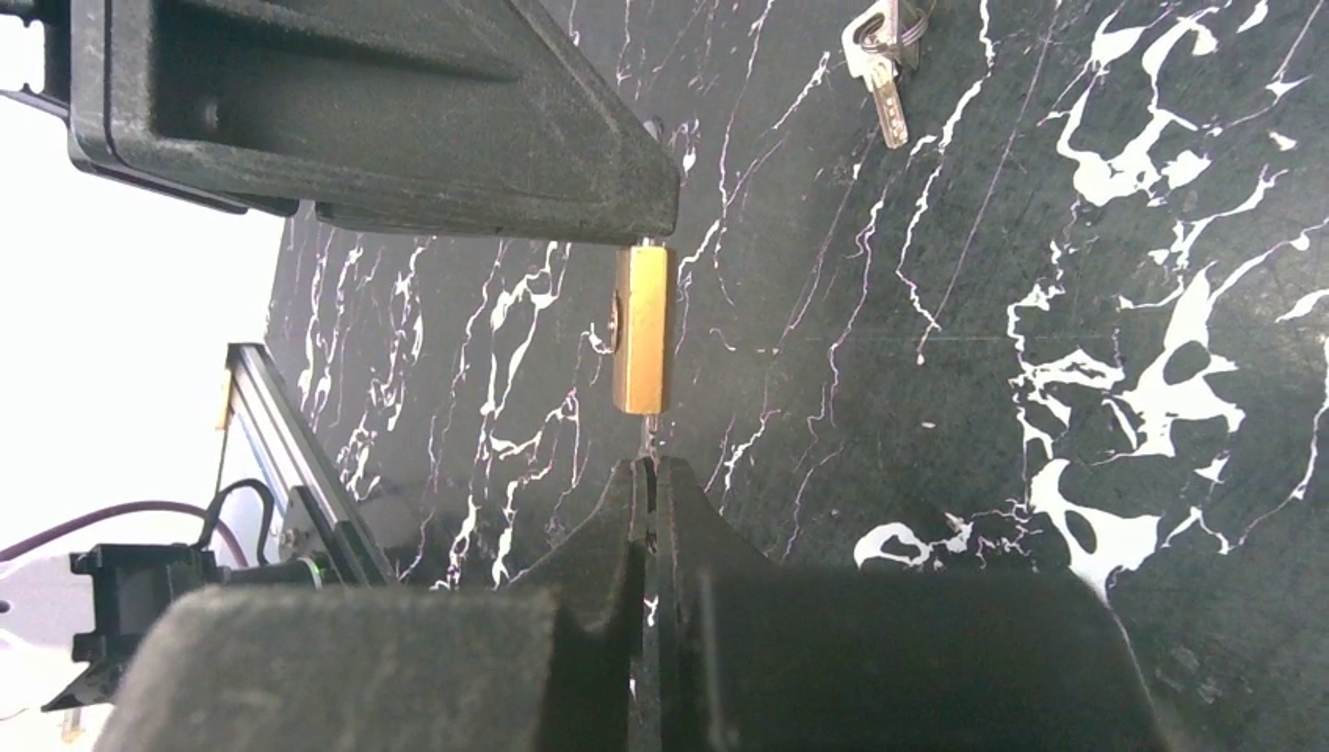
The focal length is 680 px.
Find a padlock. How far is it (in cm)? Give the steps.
Position in the image: (640, 329)
Opposite edges: (639, 414), (646, 246)
Span in the image = sqrt((646 - 639)^2 + (414 - 246)^2) = 168 px
True span: about 3.0 cm
Distance = focal length * true span / span in the image = 680 * 3.0 / 168 = 12.1 cm
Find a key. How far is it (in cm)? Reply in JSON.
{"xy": [881, 63], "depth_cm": 19.0}
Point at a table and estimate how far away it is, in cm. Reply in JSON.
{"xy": [1097, 235], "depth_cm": 15.5}
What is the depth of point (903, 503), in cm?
18.6
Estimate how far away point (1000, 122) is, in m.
0.170
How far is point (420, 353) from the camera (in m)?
0.390
